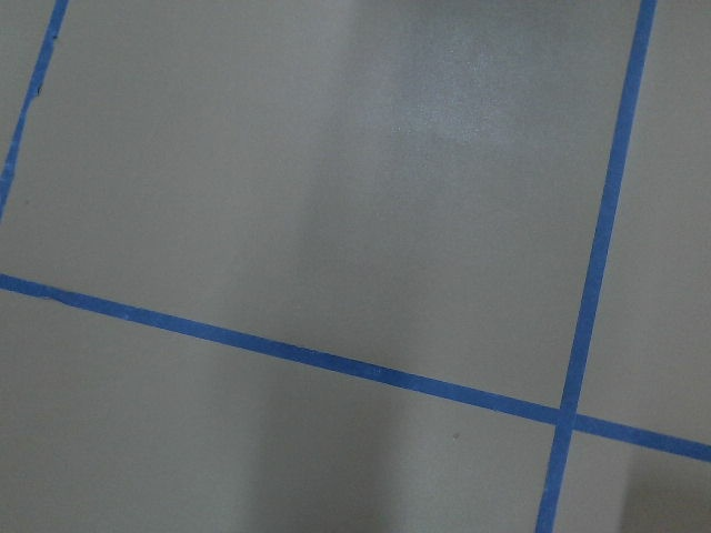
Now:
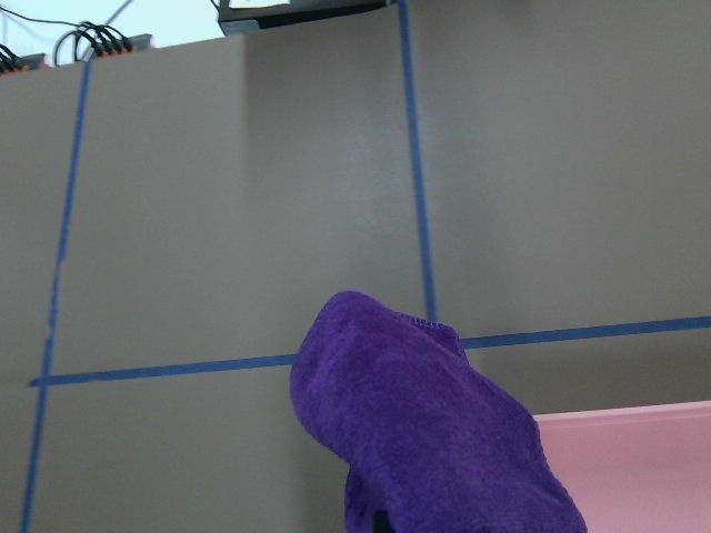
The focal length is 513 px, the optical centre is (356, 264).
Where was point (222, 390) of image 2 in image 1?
[230, 378]
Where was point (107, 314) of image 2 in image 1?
[84, 205]
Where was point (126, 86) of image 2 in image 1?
out of view
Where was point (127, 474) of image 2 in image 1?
[65, 450]
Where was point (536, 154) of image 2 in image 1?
out of view
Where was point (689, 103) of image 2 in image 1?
out of view
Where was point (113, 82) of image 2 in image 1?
out of view
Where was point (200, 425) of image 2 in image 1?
[185, 418]
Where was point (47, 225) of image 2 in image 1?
[22, 32]
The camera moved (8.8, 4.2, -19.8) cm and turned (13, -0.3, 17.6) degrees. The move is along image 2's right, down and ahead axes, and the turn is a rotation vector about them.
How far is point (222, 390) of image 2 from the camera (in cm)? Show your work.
Same point in image 1: (230, 378)
Lens distortion: small
Corrected for the turn = (230, 378) rotated by (-13, 0.3, -17.6) degrees = (284, 544)
Shift in y = 544 - 390 = 154 px
Pixels from centre = 544 - 264 = 280 px
Depth = (focal length * move down - pixels from centre * move ahead) / shift = (513 * 4.2 - 280 * (-19.8)) / 154 = (2154.6 - (-5544)) / 154 = 7698.6 / 154 = 50.0 cm
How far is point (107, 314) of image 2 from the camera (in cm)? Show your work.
Same point in image 1: (84, 205)
Lens distortion: small
Corrected for the turn = (84, 205) rotated by (-13, 0.3, -17.6) degrees = (95, 406)
Shift in y = 406 - 314 = 92 px
Pixels from centre = 406 - 264 = 142 px
Depth = (focal length * move down - pixels from centre * move ahead) / shift = (513 * 4.2 - 142 * (-19.8)) / 92 = (2154.6 - (-2811.6)) / 92 = 4966.2 / 92 = 54.0 cm
